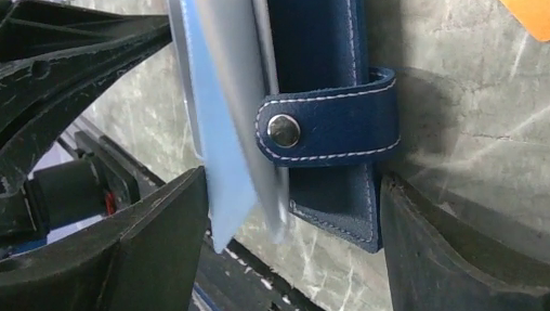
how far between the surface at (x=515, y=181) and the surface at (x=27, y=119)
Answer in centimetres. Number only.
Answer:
19.8
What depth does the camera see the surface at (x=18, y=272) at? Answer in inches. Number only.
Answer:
2.9
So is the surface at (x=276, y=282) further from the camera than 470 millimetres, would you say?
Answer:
no
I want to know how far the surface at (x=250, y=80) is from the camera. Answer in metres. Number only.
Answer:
0.140
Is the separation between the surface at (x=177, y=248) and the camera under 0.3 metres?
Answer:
yes
